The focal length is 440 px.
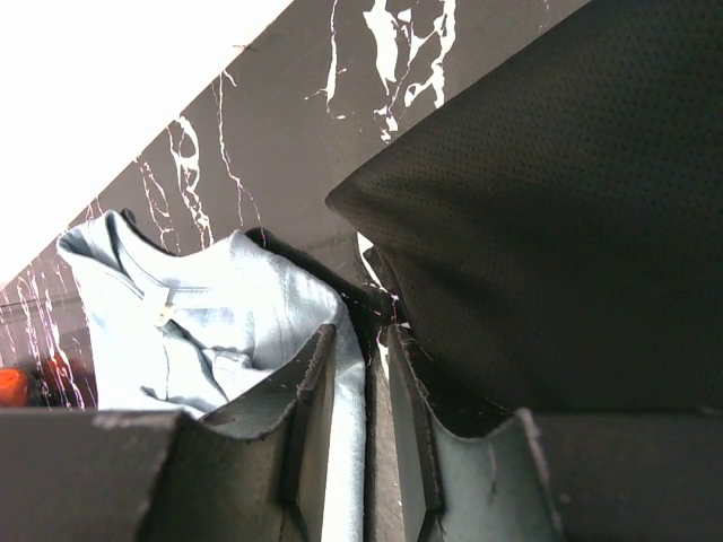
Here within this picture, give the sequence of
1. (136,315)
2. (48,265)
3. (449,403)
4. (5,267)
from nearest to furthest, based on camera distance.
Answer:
(449,403), (136,315), (48,265), (5,267)

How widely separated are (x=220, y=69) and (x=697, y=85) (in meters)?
0.17

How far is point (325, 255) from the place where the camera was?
0.17 meters

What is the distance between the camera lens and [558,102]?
0.10 metres

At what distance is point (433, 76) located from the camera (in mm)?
123

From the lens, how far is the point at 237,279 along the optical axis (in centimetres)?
19.9

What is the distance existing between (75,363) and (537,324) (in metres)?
0.46

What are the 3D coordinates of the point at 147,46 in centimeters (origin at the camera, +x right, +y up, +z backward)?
(-8.4, 8.8, -16.7)

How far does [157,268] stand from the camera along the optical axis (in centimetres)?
25.1

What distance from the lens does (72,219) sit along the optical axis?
13.74 inches

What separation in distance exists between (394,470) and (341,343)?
0.05 m

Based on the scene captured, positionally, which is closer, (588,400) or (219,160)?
(588,400)

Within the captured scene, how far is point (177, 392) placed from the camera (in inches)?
10.41

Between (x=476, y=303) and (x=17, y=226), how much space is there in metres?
0.38

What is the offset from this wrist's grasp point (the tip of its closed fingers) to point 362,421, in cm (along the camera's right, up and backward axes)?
(0.0, -3.6, -1.8)

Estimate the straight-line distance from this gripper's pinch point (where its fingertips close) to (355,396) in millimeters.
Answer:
30

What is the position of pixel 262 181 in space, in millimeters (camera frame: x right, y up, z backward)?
(-43, 39, -182)

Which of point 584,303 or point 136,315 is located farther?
point 136,315

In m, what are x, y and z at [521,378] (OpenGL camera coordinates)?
(0.044, -0.029, -0.124)

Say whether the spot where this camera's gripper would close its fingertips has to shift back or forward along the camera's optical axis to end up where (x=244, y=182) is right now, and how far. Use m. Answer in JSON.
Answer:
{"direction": "forward", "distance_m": 0.042}

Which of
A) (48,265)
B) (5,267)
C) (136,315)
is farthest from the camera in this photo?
(5,267)

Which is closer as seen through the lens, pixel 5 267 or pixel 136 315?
pixel 136 315

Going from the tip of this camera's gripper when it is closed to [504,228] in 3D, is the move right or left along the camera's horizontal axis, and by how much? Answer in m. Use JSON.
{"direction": "right", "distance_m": 0.038}

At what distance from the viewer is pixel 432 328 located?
13.5 centimetres

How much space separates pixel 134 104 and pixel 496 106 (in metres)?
0.17

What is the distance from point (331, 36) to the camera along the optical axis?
0.14 meters

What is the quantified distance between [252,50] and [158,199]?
11.3cm
